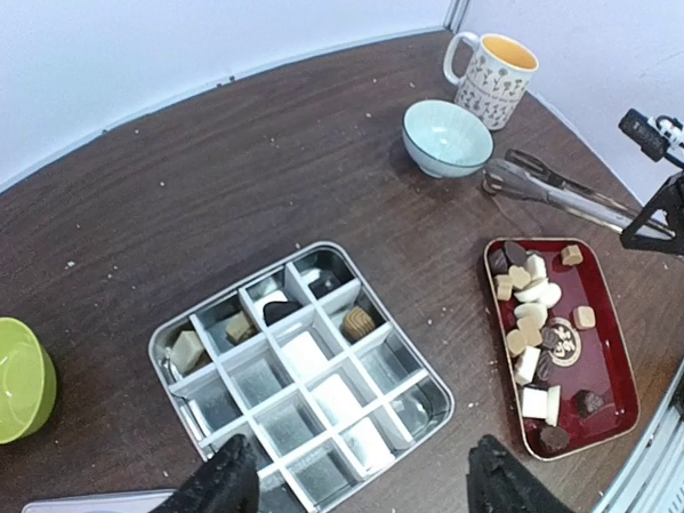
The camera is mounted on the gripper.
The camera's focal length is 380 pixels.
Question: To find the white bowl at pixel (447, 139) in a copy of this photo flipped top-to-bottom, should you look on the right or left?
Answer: right

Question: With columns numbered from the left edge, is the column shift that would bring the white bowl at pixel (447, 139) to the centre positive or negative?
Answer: negative

